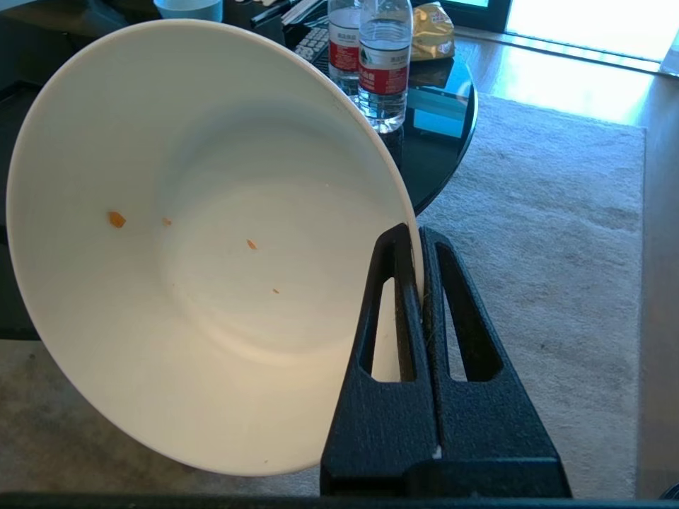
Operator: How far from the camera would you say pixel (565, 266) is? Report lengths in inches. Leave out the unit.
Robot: 39.5
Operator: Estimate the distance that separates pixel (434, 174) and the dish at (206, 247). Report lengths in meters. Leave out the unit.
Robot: 0.448
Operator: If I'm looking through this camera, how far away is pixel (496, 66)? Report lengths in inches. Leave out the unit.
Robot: 63.1
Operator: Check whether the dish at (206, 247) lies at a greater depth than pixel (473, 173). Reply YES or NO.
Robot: NO
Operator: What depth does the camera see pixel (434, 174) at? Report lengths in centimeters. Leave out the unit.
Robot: 58.1
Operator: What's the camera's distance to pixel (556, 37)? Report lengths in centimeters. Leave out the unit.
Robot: 170.6
